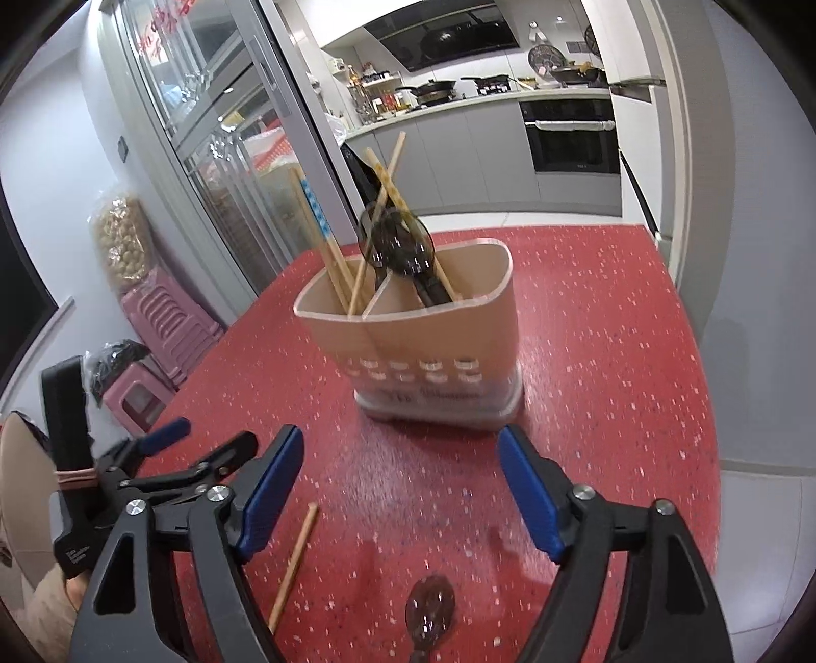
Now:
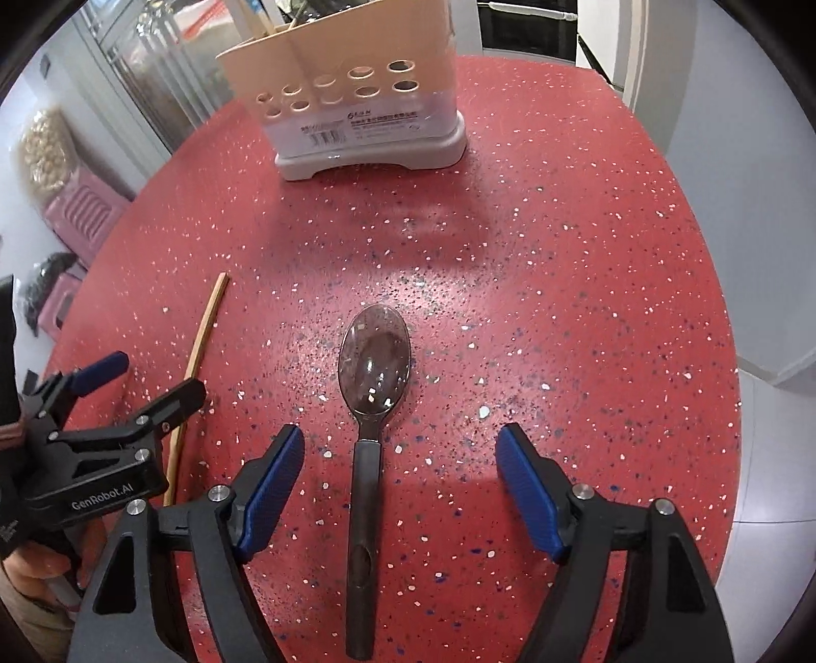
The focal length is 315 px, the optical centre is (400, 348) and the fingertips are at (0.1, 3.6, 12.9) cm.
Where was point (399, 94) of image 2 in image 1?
[464, 382]
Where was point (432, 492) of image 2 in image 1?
out of view
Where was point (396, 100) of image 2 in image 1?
[462, 386]
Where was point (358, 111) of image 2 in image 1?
[428, 388]
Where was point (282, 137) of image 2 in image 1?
[361, 388]
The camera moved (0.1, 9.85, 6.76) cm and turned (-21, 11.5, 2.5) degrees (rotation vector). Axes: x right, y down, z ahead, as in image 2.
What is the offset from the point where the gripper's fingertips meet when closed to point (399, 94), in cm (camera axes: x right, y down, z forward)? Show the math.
Same point in image 1: (464, 382)
Lens distortion: too large to triangulate
Estimated depth ≈ 14.6 cm
Right of the camera ≈ -0.1 cm
Down from the camera ≈ -15.5 cm
Offset = (right, down, depth) − fingertips = (-0.1, -15.5, 14.6) − (0.1, 3.6, 12.9) = (-0.2, -19.1, 1.7) cm
Between the fingers? no
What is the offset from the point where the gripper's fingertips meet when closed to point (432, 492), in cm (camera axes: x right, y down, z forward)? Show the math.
Same point in image 1: out of view, so can't triangulate
Estimated depth ≈ 11.7 cm
Right of the camera ≈ 1.3 cm
Down from the camera ≈ 5.8 cm
Offset = (right, down, depth) − fingertips = (1.3, 5.8, 11.7) − (0.1, 3.6, 12.9) = (1.2, 2.2, -1.2) cm
Between the fingers? maybe
